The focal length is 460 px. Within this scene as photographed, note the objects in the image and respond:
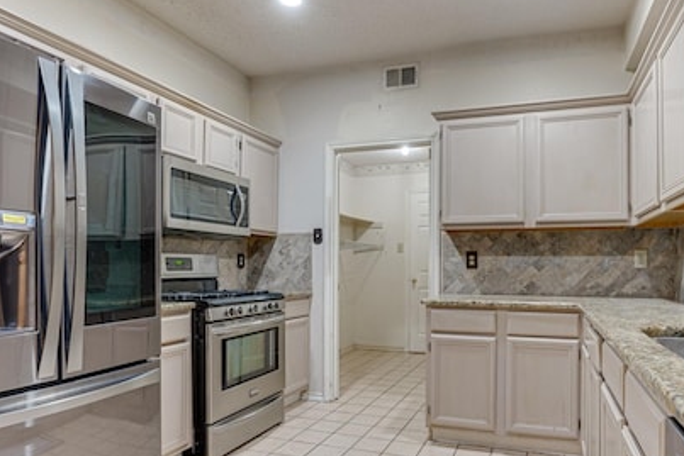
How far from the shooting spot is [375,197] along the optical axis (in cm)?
598

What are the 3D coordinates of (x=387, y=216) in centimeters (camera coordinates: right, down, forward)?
(63, -14, 588)

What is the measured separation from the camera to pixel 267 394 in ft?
10.0

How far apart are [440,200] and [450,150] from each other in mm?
357

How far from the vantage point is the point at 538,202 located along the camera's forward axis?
2.87 m

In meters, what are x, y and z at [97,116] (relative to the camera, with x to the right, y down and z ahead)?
(-0.88, -0.40, 1.86)

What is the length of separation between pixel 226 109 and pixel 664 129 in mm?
3110

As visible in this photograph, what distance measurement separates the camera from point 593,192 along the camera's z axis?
108 inches

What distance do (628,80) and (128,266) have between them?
3.19m

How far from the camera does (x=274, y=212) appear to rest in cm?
395

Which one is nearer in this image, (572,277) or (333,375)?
(572,277)

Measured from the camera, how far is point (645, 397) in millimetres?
923

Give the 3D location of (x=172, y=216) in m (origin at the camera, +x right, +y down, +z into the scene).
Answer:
(-0.97, -0.06, 2.88)

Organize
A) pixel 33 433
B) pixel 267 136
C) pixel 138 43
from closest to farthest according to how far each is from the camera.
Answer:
1. pixel 33 433
2. pixel 138 43
3. pixel 267 136

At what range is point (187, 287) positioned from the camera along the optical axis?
3.31 metres

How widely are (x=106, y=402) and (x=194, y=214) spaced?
146 cm

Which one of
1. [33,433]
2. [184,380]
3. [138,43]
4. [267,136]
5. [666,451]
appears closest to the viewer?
[666,451]

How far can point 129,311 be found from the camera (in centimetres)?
192

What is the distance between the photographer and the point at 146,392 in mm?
1956

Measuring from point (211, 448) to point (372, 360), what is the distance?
9.37 feet

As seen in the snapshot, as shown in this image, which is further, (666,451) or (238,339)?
(238,339)

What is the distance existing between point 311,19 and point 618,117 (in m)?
2.10

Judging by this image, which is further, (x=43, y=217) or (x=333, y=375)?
(x=333, y=375)
